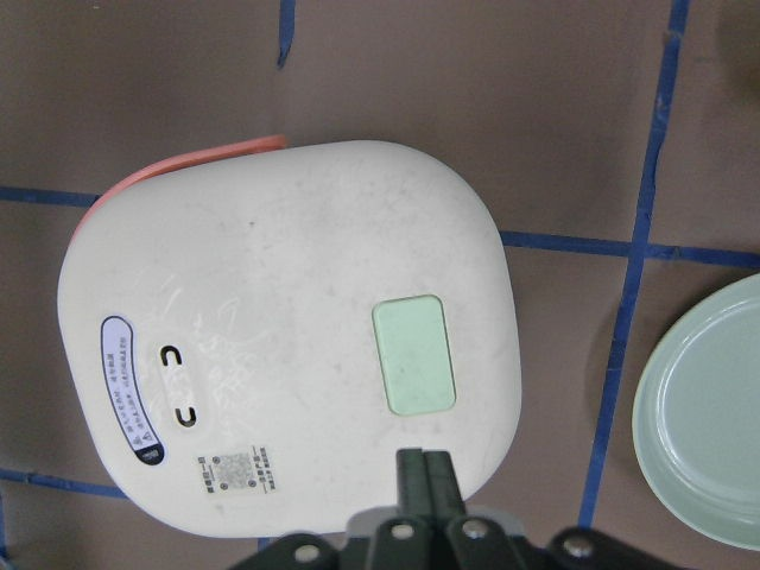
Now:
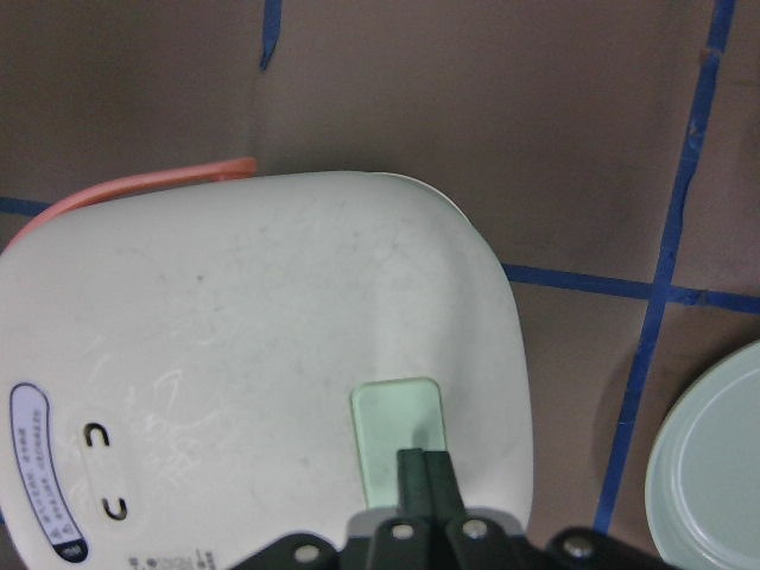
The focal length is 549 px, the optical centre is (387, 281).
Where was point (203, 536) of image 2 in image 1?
[258, 434]
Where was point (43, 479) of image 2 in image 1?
[127, 395]
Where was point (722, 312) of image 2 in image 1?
[695, 265]
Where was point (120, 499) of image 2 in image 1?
[190, 408]
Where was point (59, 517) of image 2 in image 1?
[140, 426]
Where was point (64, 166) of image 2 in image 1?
[105, 161]
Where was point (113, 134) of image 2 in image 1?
[148, 131]
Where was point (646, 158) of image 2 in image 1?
[620, 130]
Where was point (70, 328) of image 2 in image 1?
[149, 268]
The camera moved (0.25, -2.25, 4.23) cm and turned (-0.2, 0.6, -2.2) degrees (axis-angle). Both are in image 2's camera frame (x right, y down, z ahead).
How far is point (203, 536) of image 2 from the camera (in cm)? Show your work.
Same point in image 1: (258, 434)
Lens distortion: small
Without the rotation = (258, 434) rotated by (0.2, -0.6, 2.2) degrees = (246, 427)
Disparity in y = 427 - 536 = -109 px
Pixels from centre = 427 - 281 = 146 px
Depth = (focal length * move down - pixels from centre * move ahead) / disparity = (549 * (-2.25) - 146 * 4.23) / (-109) = (-1235.25 - 617.58) / (-109) = -1852.83 / (-109) = 17.0 cm
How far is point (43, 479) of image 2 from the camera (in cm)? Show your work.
Same point in image 1: (127, 395)
Lens distortion: small
Without the rotation = (127, 395) rotated by (0.2, -0.6, 2.2) degrees = (116, 383)
Disparity in y = 383 - 479 = -96 px
Pixels from centre = 383 - 281 = 102 px
Depth = (focal length * move down - pixels from centre * move ahead) / disparity = (549 * (-2.25) - 102 * 4.23) / (-96) = (-1235.25 - 431.46) / (-96) = -1666.71 / (-96) = 17.4 cm
